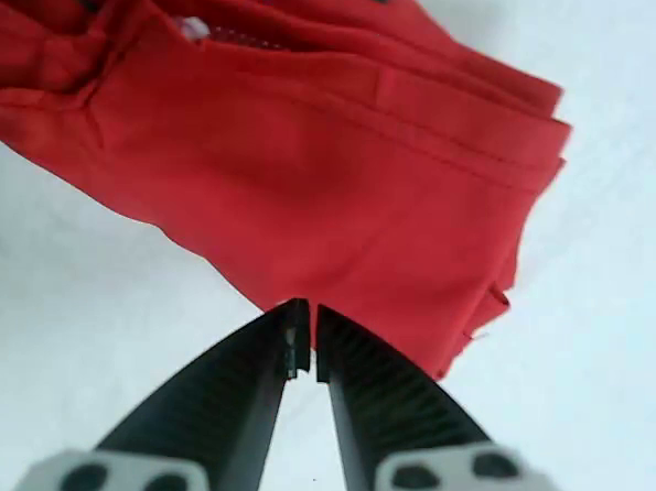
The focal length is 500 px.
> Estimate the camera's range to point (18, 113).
Around 0.143 meters.
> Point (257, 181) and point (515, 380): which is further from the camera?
Point (515, 380).
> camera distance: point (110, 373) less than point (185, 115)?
No.
